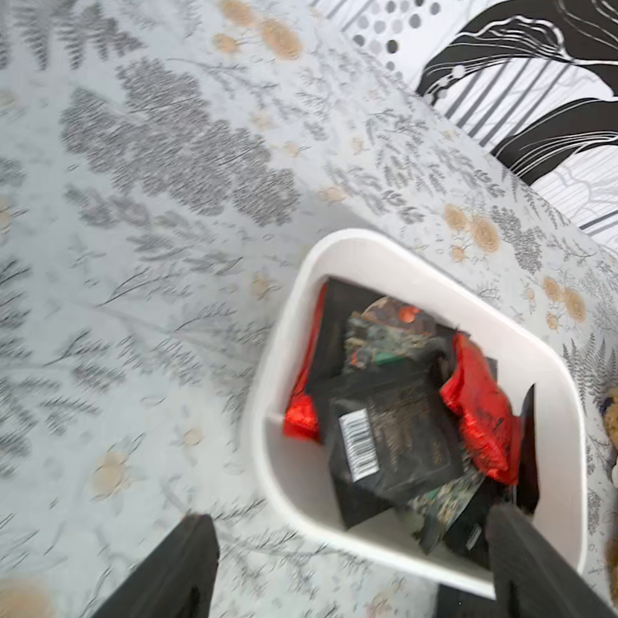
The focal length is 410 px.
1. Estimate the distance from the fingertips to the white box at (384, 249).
0.186 m
